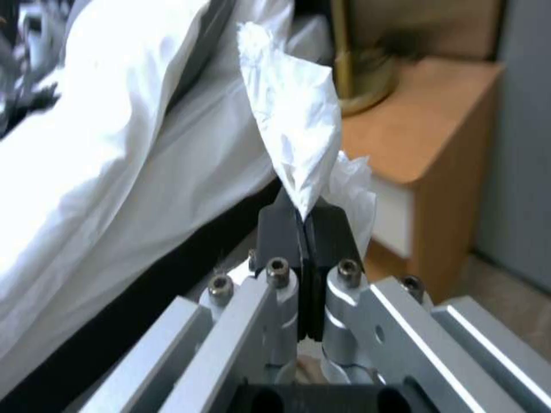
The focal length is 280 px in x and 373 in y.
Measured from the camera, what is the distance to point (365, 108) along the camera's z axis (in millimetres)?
593

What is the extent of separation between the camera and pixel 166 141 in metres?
0.61

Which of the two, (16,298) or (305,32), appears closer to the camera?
(16,298)

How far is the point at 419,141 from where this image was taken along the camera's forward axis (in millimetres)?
505

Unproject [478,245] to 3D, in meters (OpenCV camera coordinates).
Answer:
(0.551, 0.080, 0.755)

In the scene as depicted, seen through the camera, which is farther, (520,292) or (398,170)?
(520,292)

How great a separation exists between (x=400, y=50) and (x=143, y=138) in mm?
626

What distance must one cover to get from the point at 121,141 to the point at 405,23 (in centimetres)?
66.2

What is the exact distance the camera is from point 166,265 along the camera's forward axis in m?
0.67

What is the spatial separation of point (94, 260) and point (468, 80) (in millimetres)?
783

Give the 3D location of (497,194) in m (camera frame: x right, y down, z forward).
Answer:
(0.527, -0.020, 0.659)

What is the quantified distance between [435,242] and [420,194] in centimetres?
15.0

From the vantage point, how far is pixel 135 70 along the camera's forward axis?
54.7 cm

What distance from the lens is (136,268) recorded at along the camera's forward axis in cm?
59.3

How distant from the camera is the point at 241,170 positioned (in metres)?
0.72

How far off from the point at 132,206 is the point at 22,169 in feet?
0.58

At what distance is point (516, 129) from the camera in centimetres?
57.4

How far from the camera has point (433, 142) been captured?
0.49 metres

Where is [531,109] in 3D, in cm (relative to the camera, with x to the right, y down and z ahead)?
(49.7, -14.1, 54.1)

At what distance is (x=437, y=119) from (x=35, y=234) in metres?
0.71
